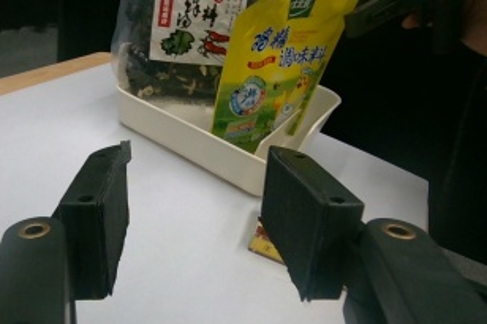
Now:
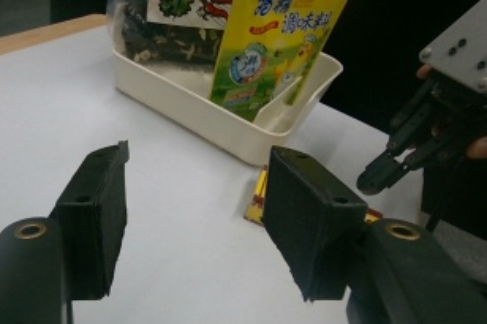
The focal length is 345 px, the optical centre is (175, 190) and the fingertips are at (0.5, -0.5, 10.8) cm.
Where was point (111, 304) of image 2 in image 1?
[120, 321]
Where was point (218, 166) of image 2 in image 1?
[222, 198]
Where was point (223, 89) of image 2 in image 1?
[224, 121]
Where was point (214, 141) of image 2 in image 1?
[216, 172]
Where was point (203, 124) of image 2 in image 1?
[205, 155]
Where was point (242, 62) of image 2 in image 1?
[242, 95]
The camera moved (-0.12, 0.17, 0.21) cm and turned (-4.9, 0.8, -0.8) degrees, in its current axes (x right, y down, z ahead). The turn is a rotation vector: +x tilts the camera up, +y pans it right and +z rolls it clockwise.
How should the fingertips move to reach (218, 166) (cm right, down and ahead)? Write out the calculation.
Match in image 1: (222, 198)
Lens distortion: small
Corrected for the turn = (222, 198) rotated by (4.9, -0.8, 0.8) degrees = (217, 169)
Disparity in y = 169 - 166 = 3 px, too small to triangulate
Depth ≈ 35.8 cm
Right of the camera = (x - centre x) × depth / focal length = (218 - 175) × 35.8 / 345 = 4.5 cm
Down from the camera = (y - centre y) × depth / focal length = (166 - 190) × 35.8 / 345 = -2.5 cm
Offset = (right, down, depth) - fingertips = (4.5, -2.5, 35.8) - (0.5, -0.5, 10.8) = (4.0, -2.0, 25.0) cm
Would the fingertips close on that exact spot? no
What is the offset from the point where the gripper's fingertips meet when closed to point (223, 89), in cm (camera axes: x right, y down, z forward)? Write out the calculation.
Match in image 1: (224, 121)
Lens distortion: small
Corrected for the turn = (224, 121) rotated by (4.9, -0.8, 0.8) degrees = (221, 91)
Disparity in x = 221 - 223 = -2 px, too small to triangulate
Depth ≈ 34.2 cm
Right of the camera = (x - centre x) × depth / focal length = (223 - 175) × 34.2 / 345 = 4.8 cm
Down from the camera = (y - centre y) × depth / focal length = (89 - 190) × 34.2 / 345 = -10.0 cm
Offset = (right, down, depth) - fingertips = (4.8, -10.0, 34.2) - (0.5, -0.5, 10.8) = (4.3, -9.5, 23.4) cm
Would the fingertips close on that exact spot? no
